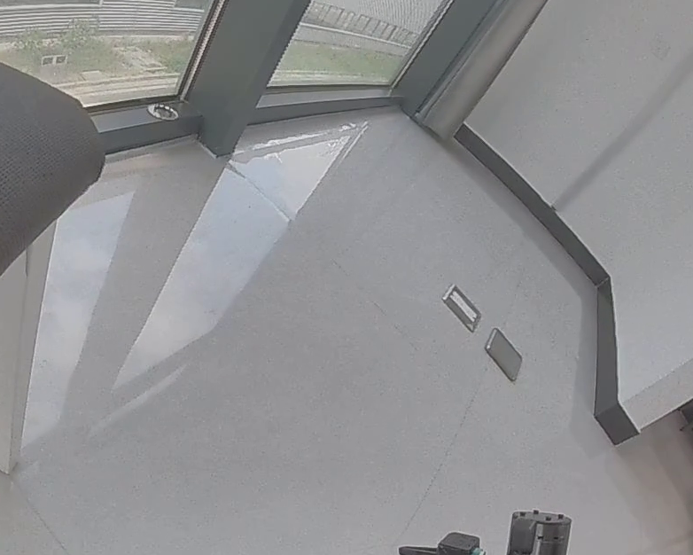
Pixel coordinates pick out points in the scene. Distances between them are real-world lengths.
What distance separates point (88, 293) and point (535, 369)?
1.236 m

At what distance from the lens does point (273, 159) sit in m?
1.212

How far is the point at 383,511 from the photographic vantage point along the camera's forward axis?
703 millimetres

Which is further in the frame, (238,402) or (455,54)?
(455,54)

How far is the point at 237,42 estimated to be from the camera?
0.933 meters

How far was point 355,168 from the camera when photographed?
1480mm

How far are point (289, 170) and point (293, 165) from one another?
0.041 metres

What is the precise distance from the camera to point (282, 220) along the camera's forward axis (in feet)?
3.411

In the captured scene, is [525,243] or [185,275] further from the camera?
[525,243]

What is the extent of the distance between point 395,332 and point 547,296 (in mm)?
1049

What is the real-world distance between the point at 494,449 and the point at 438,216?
83.8cm

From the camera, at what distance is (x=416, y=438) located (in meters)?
0.858

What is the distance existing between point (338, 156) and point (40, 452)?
1.243 metres

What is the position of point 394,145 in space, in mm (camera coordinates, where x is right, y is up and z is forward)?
(202, 507, 1874)

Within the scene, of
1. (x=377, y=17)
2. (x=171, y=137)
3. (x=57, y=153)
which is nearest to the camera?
(x=57, y=153)

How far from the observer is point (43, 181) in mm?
139

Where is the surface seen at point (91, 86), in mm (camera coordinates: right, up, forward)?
(-461, 399, 785)

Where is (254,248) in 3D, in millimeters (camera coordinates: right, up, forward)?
(-177, 59, 915)

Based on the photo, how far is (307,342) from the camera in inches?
32.73

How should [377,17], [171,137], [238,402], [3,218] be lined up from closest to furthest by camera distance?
1. [3,218]
2. [238,402]
3. [171,137]
4. [377,17]

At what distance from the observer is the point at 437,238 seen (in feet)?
4.938

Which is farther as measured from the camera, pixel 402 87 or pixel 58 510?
pixel 402 87

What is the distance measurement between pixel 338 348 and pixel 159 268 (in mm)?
362
